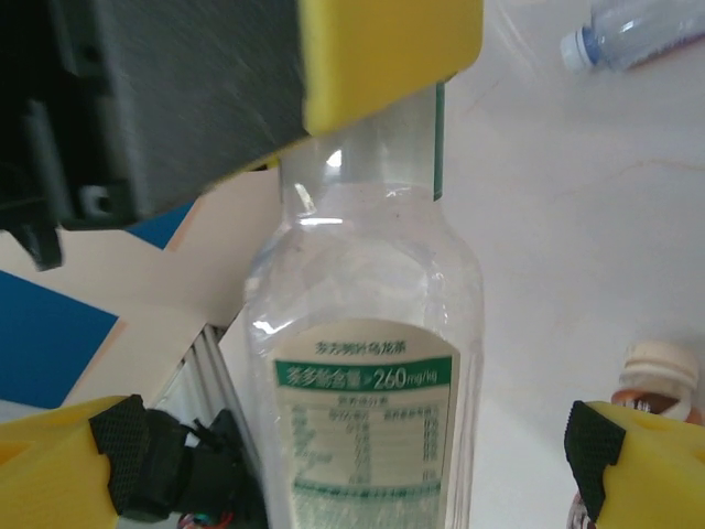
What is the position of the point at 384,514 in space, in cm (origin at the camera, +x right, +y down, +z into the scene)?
(0.9, 6.2, 10.7)

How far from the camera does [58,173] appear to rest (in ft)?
0.257

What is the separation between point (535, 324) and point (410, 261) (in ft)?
0.802

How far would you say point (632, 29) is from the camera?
32.3 centimetres

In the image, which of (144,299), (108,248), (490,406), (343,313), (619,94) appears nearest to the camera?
(343,313)

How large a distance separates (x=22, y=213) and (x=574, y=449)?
0.413ft

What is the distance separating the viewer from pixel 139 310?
66.2cm

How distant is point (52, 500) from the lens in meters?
0.067

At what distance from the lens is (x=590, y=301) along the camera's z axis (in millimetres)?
285

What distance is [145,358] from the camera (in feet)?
2.287

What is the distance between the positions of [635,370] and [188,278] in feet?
2.002

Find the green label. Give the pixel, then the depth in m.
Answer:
(364, 376), 0.093 m

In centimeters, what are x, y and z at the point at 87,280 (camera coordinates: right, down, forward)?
(-37.2, 2.2, 60.9)

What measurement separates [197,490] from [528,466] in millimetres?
313

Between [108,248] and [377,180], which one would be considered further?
[108,248]

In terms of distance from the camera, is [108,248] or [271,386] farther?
[108,248]

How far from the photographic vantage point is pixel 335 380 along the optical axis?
0.094 meters

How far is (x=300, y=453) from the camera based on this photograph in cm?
10.3
